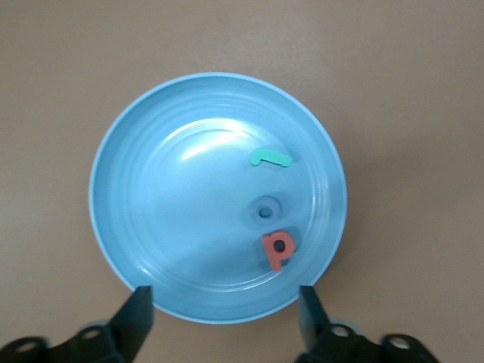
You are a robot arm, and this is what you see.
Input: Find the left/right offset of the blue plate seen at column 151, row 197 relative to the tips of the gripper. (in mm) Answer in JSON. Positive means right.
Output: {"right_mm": -67}
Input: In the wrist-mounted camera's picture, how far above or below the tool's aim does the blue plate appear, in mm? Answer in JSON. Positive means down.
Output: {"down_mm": -44}
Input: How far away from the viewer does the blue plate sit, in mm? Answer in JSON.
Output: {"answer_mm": 244}
